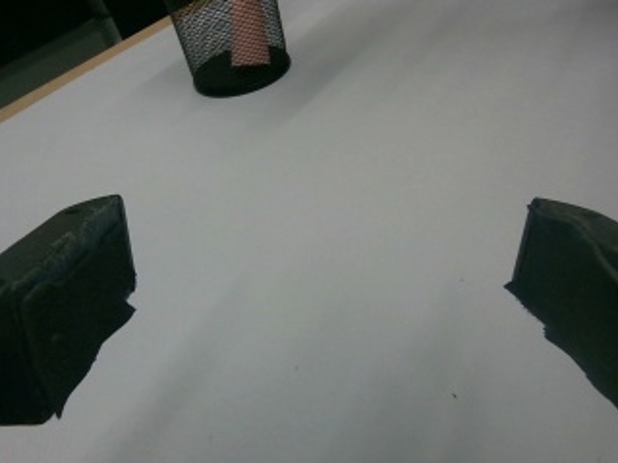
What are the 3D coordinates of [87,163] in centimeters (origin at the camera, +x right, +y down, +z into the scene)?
(-15.9, -4.9, 29.4)

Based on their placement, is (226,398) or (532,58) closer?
(226,398)

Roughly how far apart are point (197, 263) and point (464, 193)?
13.5 cm

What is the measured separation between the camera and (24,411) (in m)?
0.066

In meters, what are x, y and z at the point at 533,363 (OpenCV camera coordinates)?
(0.076, 0.045, 0.143)

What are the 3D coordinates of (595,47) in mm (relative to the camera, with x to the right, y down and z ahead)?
(195, -125, 290)

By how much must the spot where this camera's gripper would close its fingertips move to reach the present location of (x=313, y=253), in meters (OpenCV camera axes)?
(-0.004, 0.008, 0.085)

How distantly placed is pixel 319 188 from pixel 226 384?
0.116 meters

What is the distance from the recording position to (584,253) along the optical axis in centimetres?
7.0

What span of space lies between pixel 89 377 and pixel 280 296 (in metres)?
0.085

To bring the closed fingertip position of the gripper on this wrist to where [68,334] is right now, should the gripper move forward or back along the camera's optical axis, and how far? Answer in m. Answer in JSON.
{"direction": "back", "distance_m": 0.040}

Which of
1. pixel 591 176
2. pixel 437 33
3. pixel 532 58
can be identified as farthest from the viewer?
pixel 437 33

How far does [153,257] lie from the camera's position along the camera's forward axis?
0.698 ft

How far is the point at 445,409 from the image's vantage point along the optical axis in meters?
0.137

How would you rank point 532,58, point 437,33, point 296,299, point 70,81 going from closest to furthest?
1. point 296,299
2. point 532,58
3. point 437,33
4. point 70,81

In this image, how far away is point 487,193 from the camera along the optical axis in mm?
205

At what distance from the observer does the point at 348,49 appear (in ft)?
1.160

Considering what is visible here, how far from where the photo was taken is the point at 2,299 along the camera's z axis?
0.195ft

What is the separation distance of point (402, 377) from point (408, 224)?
0.077 m

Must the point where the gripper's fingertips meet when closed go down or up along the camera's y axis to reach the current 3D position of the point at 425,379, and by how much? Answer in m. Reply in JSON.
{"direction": "down", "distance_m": 0.049}

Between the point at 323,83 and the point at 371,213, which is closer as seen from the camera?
the point at 371,213

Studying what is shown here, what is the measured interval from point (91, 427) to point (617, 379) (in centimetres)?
16.3

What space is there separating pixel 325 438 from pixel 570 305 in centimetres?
9.2

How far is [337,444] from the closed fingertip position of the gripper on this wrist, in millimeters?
71

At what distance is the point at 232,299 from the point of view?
0.185 meters

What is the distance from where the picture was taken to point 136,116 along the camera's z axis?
333mm
